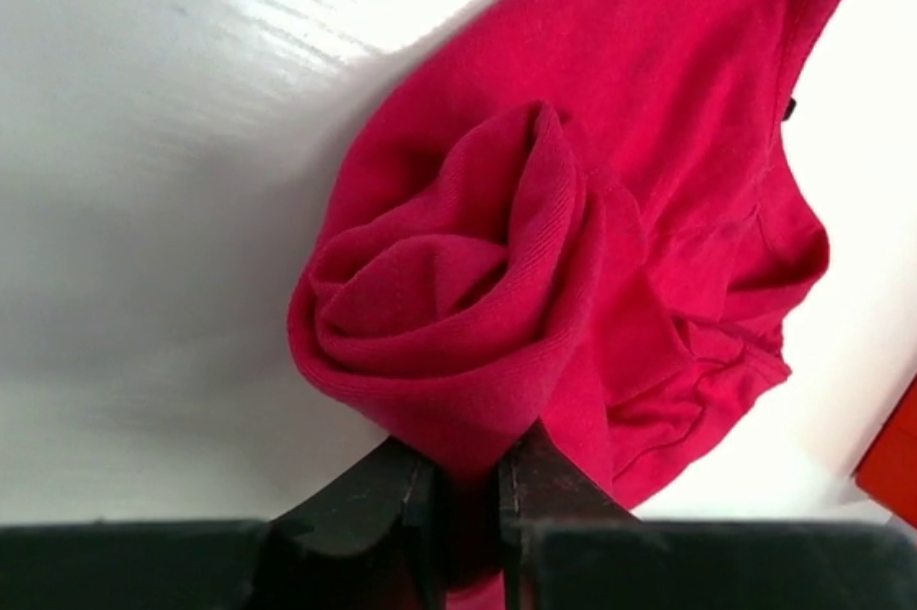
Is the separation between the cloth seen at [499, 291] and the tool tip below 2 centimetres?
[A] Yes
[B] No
B
